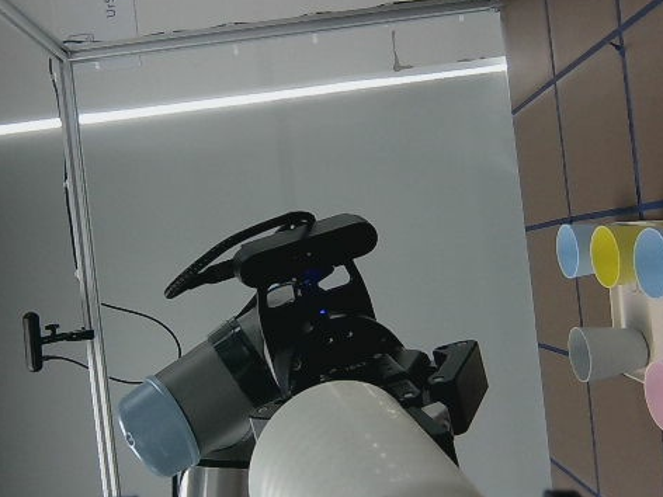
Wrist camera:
- Is pixel [287, 166] farther from the camera than pixel [333, 32], or is it the other way around?
= pixel [287, 166]
- Estimate the camera's range to pixel [467, 490]. Answer in meters. Round it. Leave out the unit.
= 0.2
- Note to self: check how much farther pixel [364, 17] is from the camera than pixel [354, 410]. Answer in meters. Round it. Leave out the unit.
= 1.2
- Next, the distance between pixel [364, 17] and pixel [354, 410]. Answer in meters. Round it. Leave out the unit.
= 1.3
